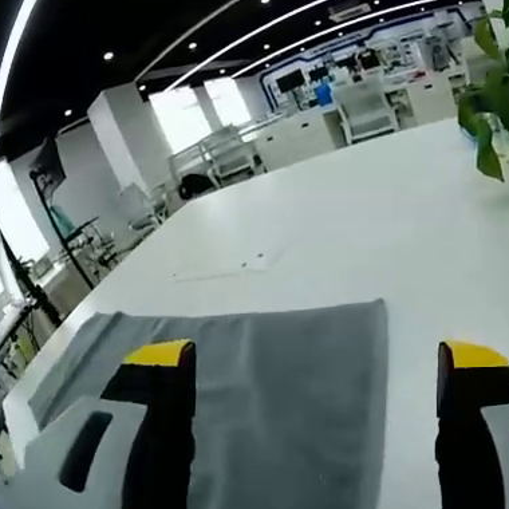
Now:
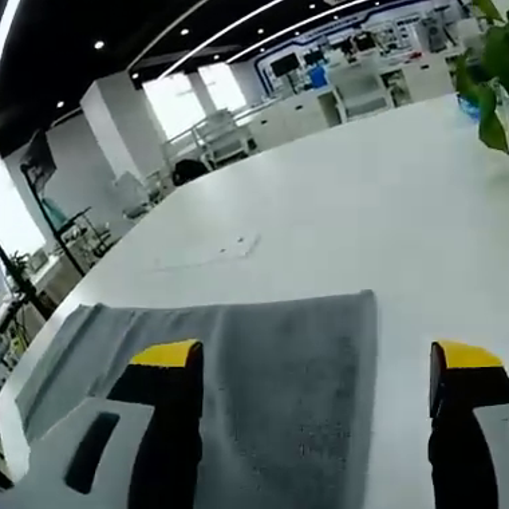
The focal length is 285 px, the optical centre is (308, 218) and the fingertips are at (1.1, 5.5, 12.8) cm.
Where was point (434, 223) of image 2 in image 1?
[435, 241]
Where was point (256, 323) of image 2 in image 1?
[279, 330]
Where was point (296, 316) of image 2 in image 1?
[315, 323]
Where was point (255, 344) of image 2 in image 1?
[279, 350]
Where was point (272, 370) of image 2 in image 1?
[294, 374]
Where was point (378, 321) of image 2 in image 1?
[389, 327]
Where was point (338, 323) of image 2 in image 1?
[353, 329]
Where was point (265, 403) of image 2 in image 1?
[288, 406]
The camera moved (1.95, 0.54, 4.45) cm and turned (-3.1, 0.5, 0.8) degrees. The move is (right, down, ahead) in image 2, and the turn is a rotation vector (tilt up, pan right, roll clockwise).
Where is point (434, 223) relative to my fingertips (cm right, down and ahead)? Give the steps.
Match in image 1: (435, 241)
Lens distortion: small
Without the rotation = (435, 241) rotated by (3.1, -0.5, -0.8) degrees = (432, 224)
Shift in x = 432 − 434 = -2 px, too small to triangulate
Depth ≈ 29.0 cm
Right of the camera ≈ 13.8 cm
Down from the camera ≈ 0.5 cm
Offset = (right, down, depth) − fingertips = (13.8, 0.5, 29.0) − (1.1, 5.5, 12.8) = (12.7, -5.0, 16.2) cm
Between the fingers? no
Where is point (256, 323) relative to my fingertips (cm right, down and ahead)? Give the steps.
Match in image 1: (279, 330)
Lens distortion: too large to triangulate
Depth ≈ 27.0 cm
Right of the camera ≈ -5.2 cm
Down from the camera ≈ 10.7 cm
Offset = (right, down, depth) − fingertips = (-5.2, 10.7, 27.0) − (1.1, 5.5, 12.8) = (-6.3, 5.2, 14.2) cm
Between the fingers? no
